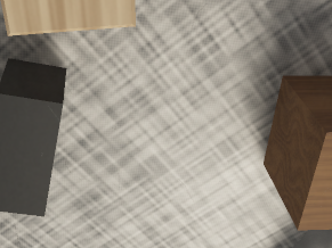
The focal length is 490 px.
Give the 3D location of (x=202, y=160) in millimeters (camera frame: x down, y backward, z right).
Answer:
(20, -262, 19)

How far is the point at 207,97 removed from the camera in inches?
9.53

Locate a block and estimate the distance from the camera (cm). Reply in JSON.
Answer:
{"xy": [25, 137], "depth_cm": 20.0}

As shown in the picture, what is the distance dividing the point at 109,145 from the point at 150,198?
42 millimetres

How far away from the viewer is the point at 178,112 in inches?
9.62

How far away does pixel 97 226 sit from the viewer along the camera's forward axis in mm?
276

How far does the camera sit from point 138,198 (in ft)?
0.884

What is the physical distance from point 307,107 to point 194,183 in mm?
81

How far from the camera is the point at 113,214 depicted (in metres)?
0.273

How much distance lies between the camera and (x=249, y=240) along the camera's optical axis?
0.297 metres

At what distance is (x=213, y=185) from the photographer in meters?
0.271

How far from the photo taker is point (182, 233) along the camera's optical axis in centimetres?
28.8

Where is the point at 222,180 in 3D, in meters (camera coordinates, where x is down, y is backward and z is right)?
(0.031, -0.270, 0.031)
